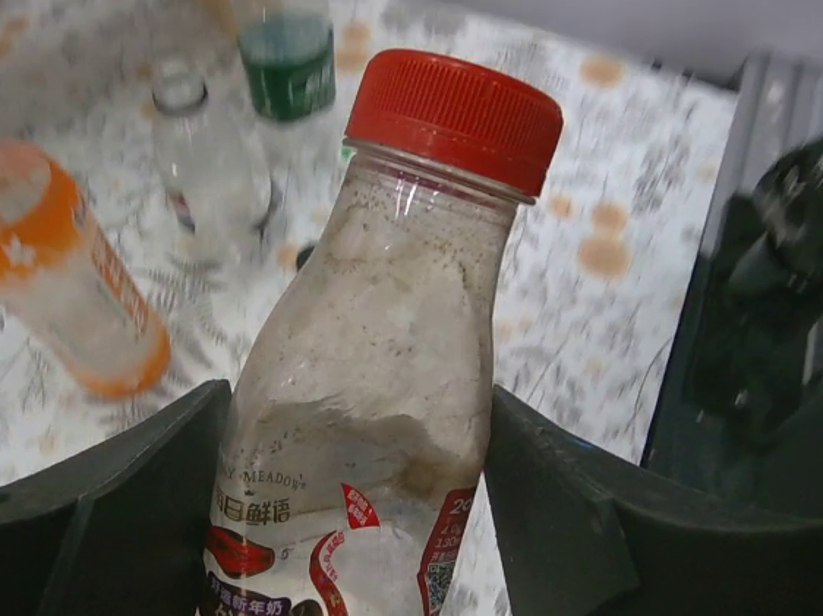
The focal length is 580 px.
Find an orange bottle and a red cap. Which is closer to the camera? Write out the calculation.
Orange bottle: pixel (6, 212), depth ≈ 23.3 cm
Red cap: pixel (448, 110), depth ≈ 9.3 cm
Comparison: 9.3 < 23.3
Answer: red cap
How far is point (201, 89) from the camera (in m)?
0.319
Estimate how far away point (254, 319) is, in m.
0.415
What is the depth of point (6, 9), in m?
0.595
